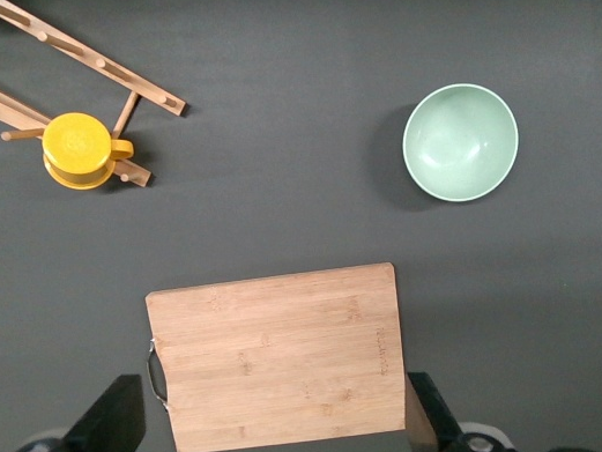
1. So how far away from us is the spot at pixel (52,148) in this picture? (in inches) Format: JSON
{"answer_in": 18.1}
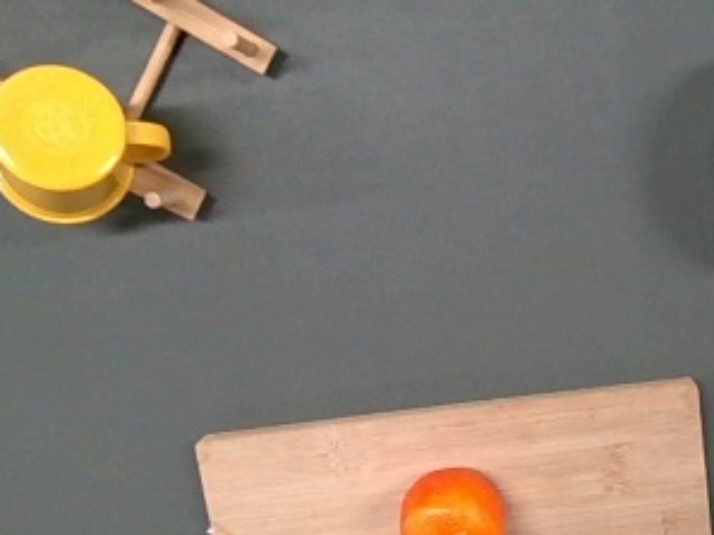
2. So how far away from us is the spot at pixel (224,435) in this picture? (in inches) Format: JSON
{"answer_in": 24.9}
